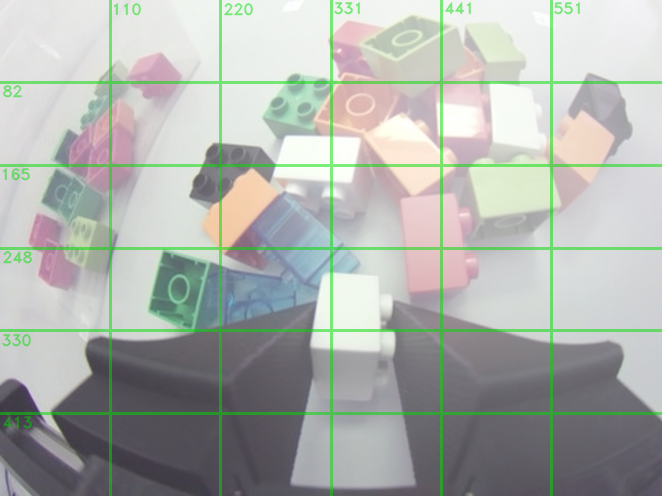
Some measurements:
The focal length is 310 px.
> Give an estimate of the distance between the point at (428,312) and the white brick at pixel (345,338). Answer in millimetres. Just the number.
25
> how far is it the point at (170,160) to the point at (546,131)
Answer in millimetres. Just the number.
223
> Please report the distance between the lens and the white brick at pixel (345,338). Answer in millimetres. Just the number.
89
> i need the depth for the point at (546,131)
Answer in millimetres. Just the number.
122
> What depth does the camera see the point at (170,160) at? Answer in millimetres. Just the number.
181
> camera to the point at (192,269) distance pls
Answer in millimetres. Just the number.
133
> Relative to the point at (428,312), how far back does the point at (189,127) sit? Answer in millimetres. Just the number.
98
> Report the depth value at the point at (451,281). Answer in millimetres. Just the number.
90
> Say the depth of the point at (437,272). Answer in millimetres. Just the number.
92
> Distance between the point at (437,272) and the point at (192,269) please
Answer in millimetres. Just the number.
104
